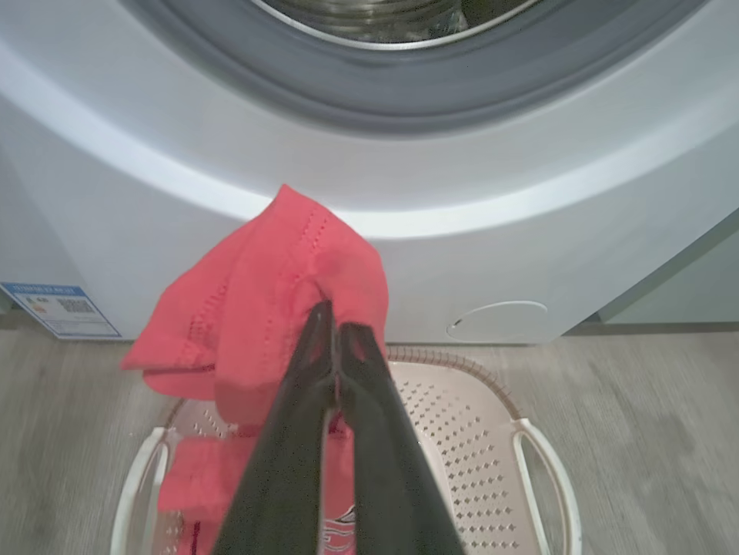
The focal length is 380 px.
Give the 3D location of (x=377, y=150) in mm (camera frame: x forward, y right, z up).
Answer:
(248, 5, 83)

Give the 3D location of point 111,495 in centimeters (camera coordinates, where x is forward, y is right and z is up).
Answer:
(36.0, -25.8, -21.8)

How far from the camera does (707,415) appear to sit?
550 mm

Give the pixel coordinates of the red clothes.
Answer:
(274, 293)

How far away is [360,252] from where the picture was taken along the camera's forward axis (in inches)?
4.65

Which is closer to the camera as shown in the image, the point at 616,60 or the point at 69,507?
the point at 616,60

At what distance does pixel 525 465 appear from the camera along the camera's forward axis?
317 millimetres

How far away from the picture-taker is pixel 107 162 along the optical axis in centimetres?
20.9

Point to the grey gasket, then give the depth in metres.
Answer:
(412, 84), 0.224 metres

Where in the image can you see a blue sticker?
(61, 308)

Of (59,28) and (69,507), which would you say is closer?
(59,28)

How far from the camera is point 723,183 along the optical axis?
0.891 feet

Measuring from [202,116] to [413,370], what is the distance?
0.27m

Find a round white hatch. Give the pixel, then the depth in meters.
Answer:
(496,320), 0.441 meters

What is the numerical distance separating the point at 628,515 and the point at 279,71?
1.908 feet

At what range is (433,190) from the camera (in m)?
0.28

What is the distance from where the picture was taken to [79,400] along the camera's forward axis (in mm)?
405

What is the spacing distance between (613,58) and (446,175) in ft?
0.37

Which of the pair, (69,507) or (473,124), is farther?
(69,507)

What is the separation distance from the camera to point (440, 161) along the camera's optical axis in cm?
26.1

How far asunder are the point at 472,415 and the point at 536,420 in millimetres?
184
